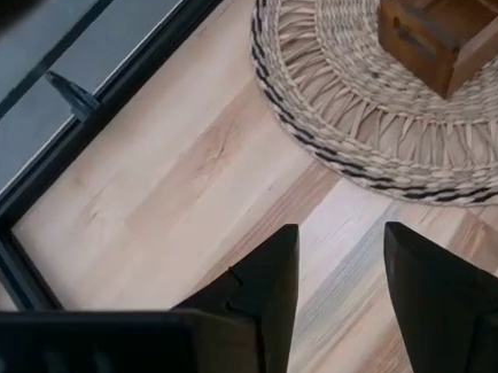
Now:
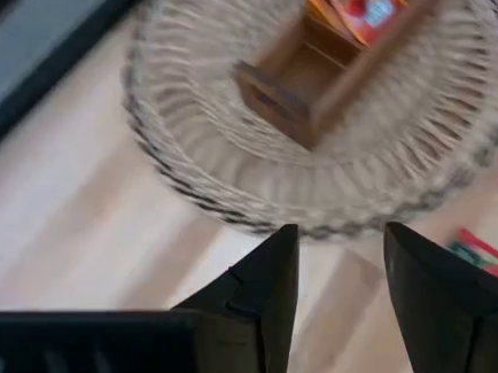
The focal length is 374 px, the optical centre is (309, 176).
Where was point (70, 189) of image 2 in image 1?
[200, 131]
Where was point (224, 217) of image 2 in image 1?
[343, 169]
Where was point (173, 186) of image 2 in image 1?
[295, 134]
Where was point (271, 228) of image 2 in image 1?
[393, 185]
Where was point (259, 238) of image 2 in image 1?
[377, 193]
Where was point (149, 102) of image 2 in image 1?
[274, 50]
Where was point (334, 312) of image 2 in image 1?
hidden
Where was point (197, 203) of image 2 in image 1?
[317, 153]
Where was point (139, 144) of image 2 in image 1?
[264, 91]
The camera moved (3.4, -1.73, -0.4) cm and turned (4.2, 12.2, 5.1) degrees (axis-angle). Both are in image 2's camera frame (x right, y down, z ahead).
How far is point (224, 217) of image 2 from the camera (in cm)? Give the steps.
In image 1: (343, 169)
Lens distortion: small
Without the rotation = (343, 169) rotated by (-4.2, -12.2, -5.1) degrees = (264, 197)
Parallax in x = 264 - 224 = 40 px
Pixels from centre = 264 - 309 = -45 px
Depth = (focal length × move right - pixels from centre × move ahead) / parallax = (374 × 3.4 - (-45) × (-0.4)) / 40 = (1271.6 - 18) / 40 = 1253.6 / 40 = 31.3 cm
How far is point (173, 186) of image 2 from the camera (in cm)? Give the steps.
In image 1: (295, 134)
Lens distortion: small
Without the rotation = (295, 134) rotated by (-4.2, -12.2, -5.1) degrees = (211, 166)
Parallax in x = 211 - 173 = 38 px
Pixels from centre = 211 - 309 = -98 px
Depth = (focal length × move right - pixels from centre × move ahead) / parallax = (374 × 3.4 - (-98) × (-0.4)) / 38 = (1271.6 - 39.2) / 38 = 1232.4 / 38 = 32.4 cm
